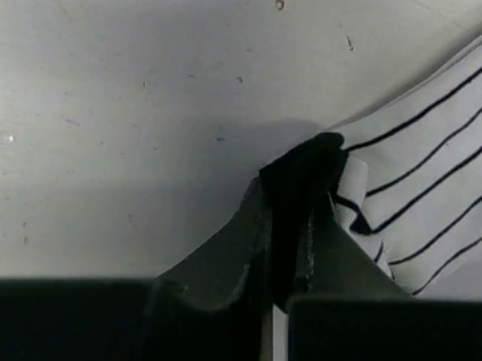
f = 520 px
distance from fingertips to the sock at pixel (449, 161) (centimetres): 6.3
